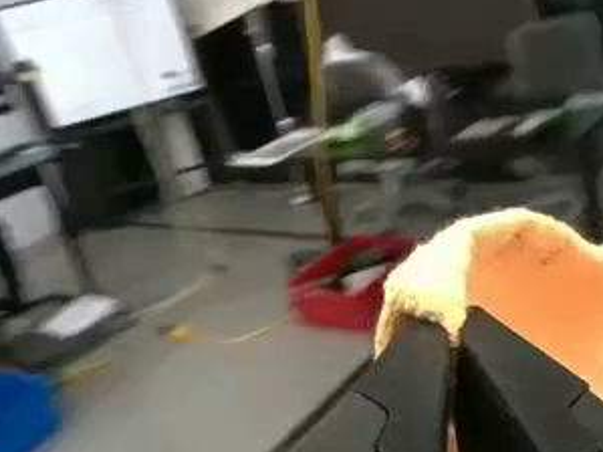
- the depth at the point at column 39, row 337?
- 3.15 metres
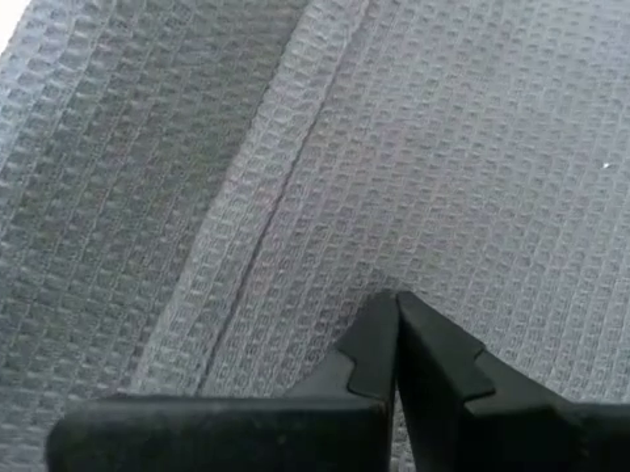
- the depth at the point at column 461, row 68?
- 0.11 metres
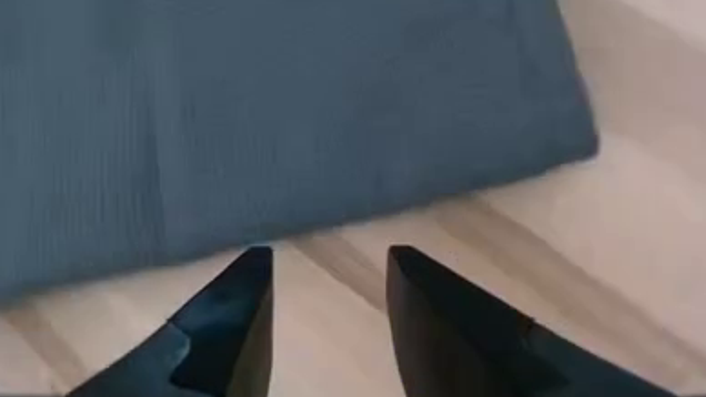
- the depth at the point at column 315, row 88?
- 0.23 metres
